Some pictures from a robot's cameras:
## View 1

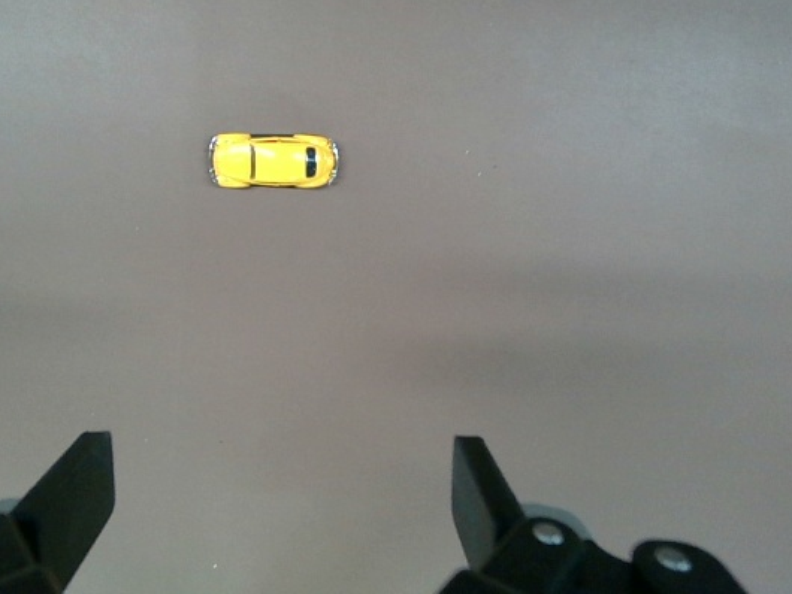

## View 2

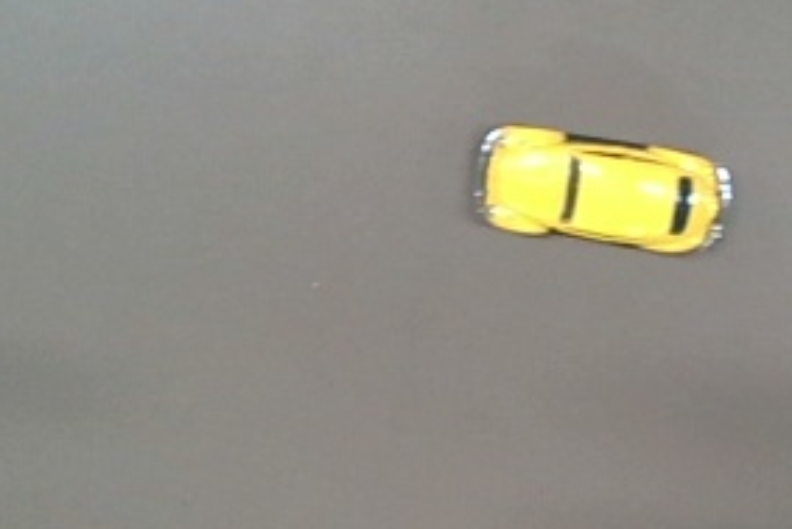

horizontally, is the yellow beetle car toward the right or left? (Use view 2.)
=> Right
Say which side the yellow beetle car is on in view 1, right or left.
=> Left
